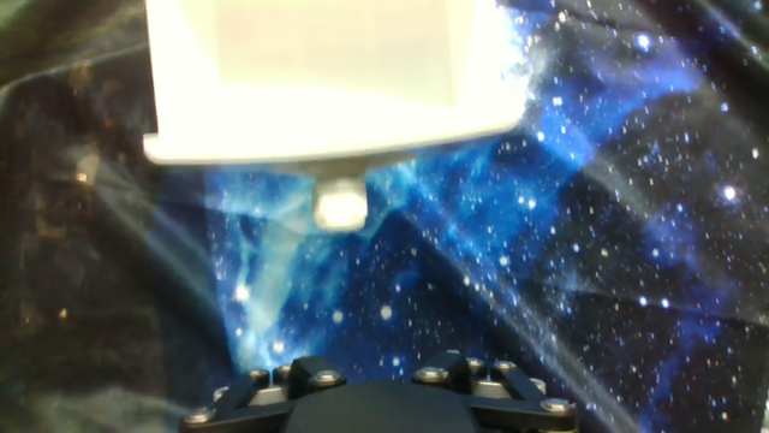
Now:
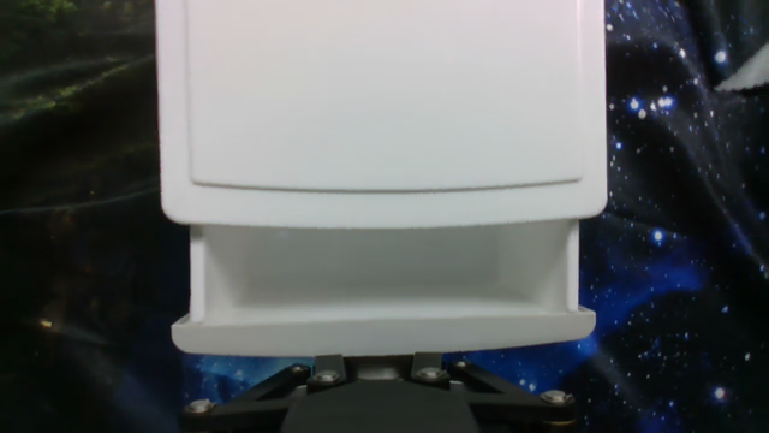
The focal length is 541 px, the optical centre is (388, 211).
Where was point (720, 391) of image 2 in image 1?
[730, 191]
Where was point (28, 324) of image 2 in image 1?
[67, 180]
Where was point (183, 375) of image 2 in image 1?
[207, 218]
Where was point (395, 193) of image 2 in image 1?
out of view
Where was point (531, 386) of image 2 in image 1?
[531, 201]
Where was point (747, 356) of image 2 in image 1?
[755, 153]
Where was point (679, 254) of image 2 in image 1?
[668, 56]
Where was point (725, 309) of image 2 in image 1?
[724, 107]
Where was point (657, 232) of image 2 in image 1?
[642, 37]
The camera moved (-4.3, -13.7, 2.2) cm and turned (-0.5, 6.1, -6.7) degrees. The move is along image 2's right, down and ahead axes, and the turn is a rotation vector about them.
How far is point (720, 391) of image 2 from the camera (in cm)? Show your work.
Same point in image 1: (730, 191)
Lens distortion: small
With the camera's turn undone = (730, 191) rotated by (0.5, -6.1, 6.7) degrees = (655, 222)
Disparity in y = 222 − 391 = -169 px
Pixels from centre = 222 − 211 = 11 px
Depth = (focal length × move down − pixels from centre × move ahead) / disparity = (541 × (-13.7) − 11 × 2.2) / (-169) = (-7411.7 − 24.2) / (-169) = -7435.9 / (-169) = 44.0 cm
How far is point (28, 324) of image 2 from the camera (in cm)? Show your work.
Same point in image 1: (67, 180)
Lens distortion: small
With the camera's turn undone = (67, 180) rotated by (0.5, -6.1, 6.7) degrees = (-10, 129)
Disparity in y = 129 − 324 = -195 px
Pixels from centre = 129 − 211 = -82 px
Depth = (focal length × move down − pixels from centre × move ahead) / disparity = (541 × (-13.7) − (-82) × 2.2) / (-195) = (-7411.7 − (-180.4)) / (-195) = -7231.3 / (-195) = 37.1 cm
